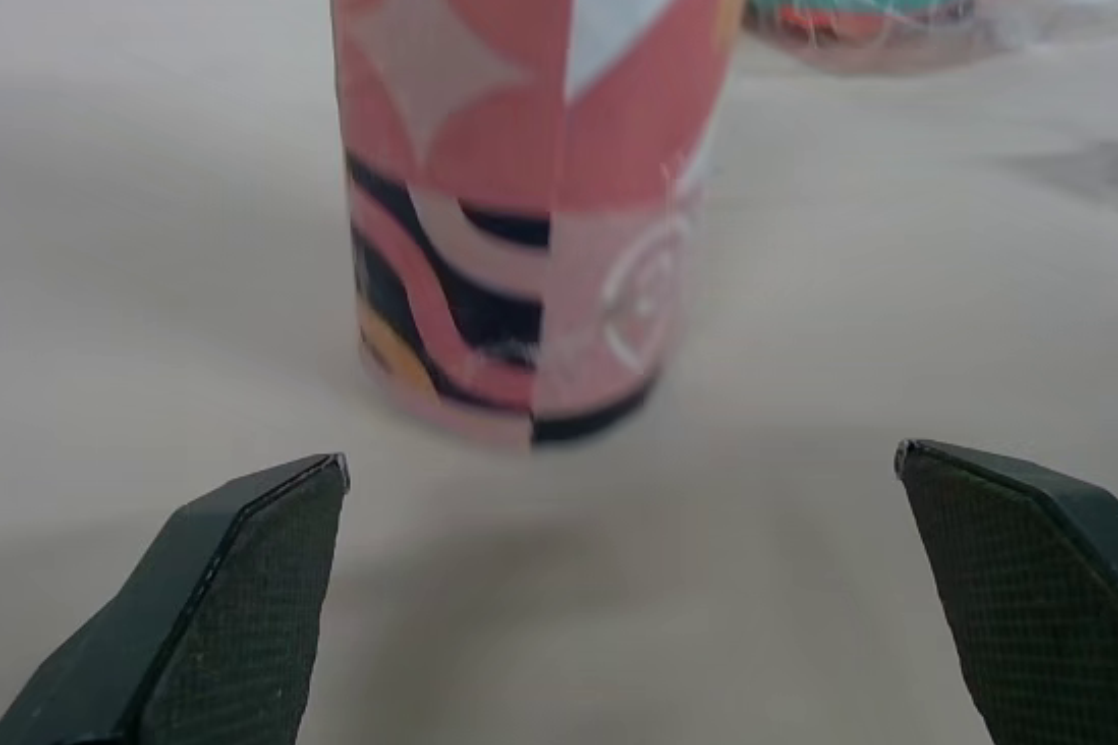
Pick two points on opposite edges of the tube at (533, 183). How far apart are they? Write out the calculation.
Physical size ~ 6.1 cm
Edges: (345, 183), (699, 183)
Size in pixels = 699 - 345 = 354 px
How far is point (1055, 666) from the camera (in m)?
0.07
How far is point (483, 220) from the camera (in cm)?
12.4
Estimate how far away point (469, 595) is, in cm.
11.6
